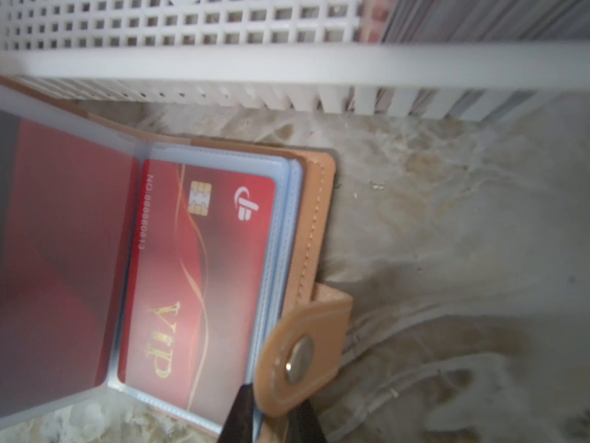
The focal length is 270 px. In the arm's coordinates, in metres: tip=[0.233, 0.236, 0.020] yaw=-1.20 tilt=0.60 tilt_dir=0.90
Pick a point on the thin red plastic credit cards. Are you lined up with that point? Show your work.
Thin red plastic credit cards: at (199, 275)
Where the gripper would land if it went straight down: (278, 392)
Error right in the picture ≈ -0.027 m
Error up in the picture ≈ 0.039 m
Picture right, in the arm's axes = (cos(yaw), sin(yaw)) = (cos(-1.20), sin(-1.20)) = (0.362, -0.932)
Picture up, in the arm's axes = (-sin(yaw), cos(yaw)) = (0.932, 0.362)
Move = error right · picture right + error up · picture up = -0.027 · (0.362, -0.932) + 0.039 · (0.932, 0.362) = (0.027, 0.039) m
Goal = tip + move = (0.233, 0.236) + (0.027, 0.039) = (0.260, 0.275) m
Distance to move = √(0.027² + 0.039²) = 0.047 m
Lined up (within 0.02 m)? 0.047 ≥ 0.02, so no
